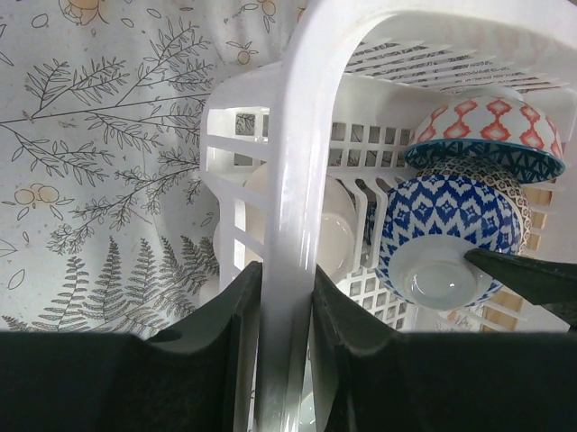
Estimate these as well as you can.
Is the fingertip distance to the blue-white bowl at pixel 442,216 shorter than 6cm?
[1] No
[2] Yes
[1] No
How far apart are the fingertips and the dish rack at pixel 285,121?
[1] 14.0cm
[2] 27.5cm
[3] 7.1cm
[3] 7.1cm
